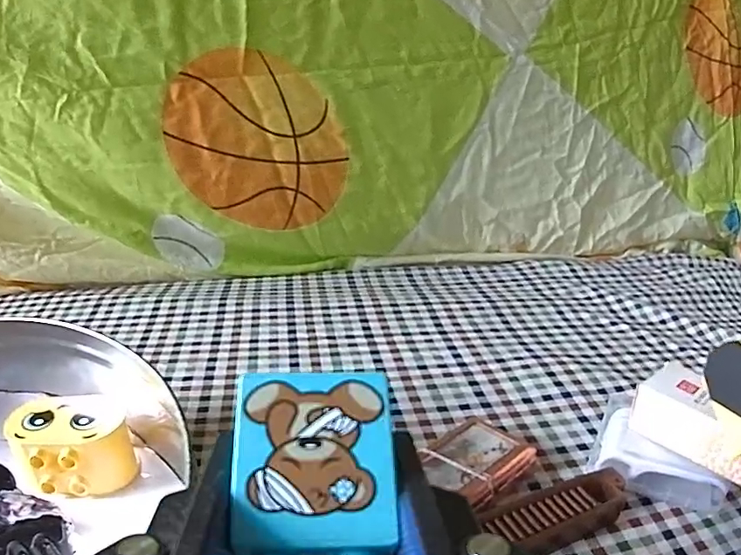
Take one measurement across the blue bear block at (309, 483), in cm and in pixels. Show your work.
True span ≈ 3.1 cm
Edges: (231, 483), (395, 483)
Span in the image = 395 − 231 = 164 px
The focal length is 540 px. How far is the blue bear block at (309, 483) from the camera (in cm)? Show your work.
Depth = focal length × true span ÷ span in the image = 540 × 3.1 ÷ 164 = 10.2 cm
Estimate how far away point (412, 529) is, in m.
0.087
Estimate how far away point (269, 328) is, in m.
0.405
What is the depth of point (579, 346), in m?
0.365
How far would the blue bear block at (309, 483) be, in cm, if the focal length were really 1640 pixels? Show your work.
Depth = focal length × true span ÷ span in the image = 1640 × 3.1 ÷ 164 = 31.0 cm
